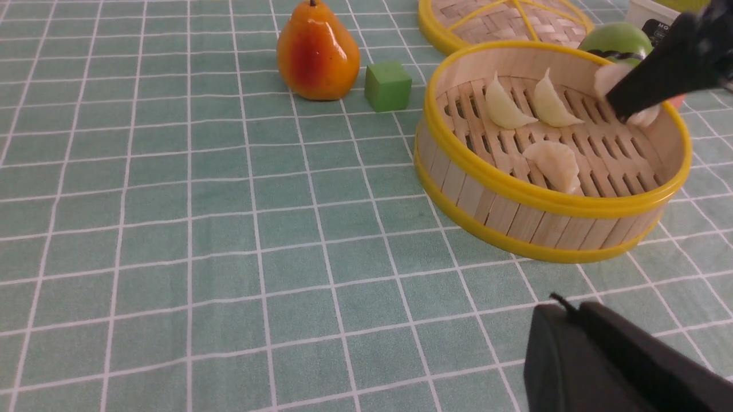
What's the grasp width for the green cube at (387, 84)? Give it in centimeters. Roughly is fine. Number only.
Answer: 5
